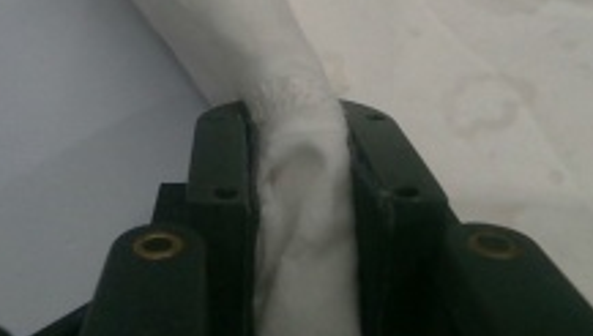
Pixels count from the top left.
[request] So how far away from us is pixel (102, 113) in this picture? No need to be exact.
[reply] 11 centimeters
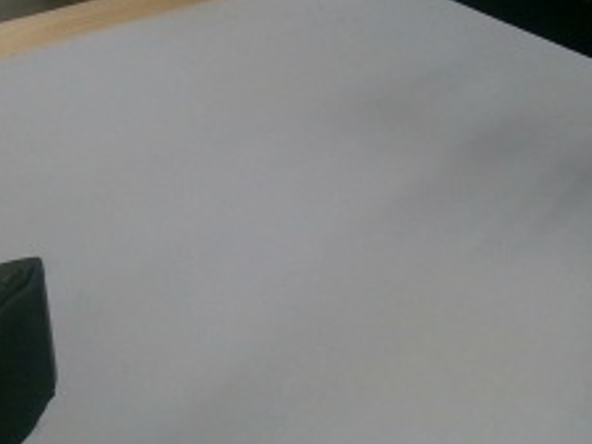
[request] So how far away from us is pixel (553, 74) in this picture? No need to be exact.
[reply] 49 centimeters
